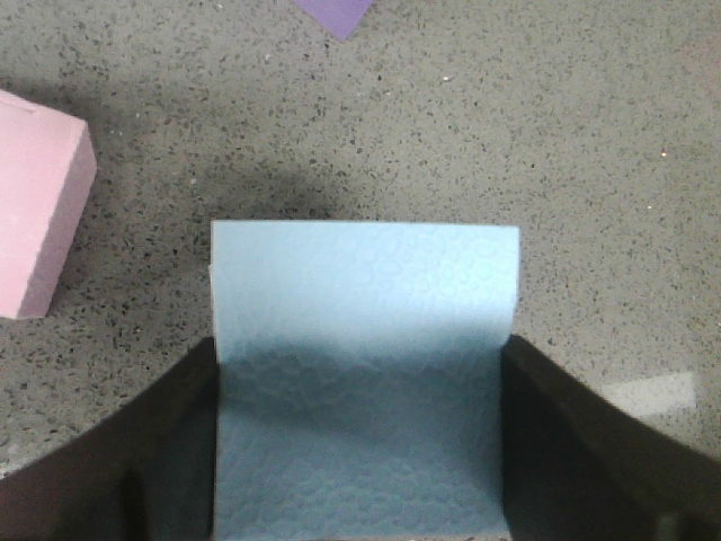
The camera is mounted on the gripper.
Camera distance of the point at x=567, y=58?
approx. 0.318 m

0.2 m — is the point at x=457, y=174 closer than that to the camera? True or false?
false

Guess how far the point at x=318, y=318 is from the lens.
approx. 0.104 m

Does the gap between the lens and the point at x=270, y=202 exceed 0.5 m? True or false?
false

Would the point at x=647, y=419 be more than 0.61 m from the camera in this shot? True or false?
false

